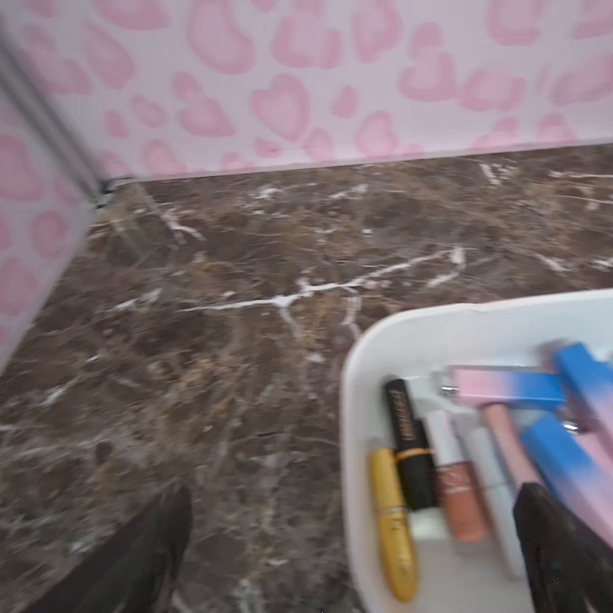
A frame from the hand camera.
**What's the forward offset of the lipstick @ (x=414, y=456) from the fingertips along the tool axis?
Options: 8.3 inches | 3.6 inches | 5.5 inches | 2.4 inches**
3.6 inches

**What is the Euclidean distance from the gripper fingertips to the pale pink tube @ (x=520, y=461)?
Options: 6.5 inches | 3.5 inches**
6.5 inches

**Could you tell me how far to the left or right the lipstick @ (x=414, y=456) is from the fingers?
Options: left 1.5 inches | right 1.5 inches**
right 1.5 inches

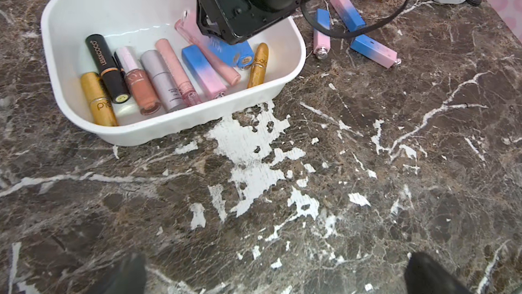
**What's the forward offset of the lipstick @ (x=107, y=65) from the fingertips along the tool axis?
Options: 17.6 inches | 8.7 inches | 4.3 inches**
8.7 inches

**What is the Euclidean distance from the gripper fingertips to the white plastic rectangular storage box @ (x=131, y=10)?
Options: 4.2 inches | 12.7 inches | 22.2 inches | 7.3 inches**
12.7 inches

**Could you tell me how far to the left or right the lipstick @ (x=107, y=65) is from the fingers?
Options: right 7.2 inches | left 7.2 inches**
left 7.2 inches

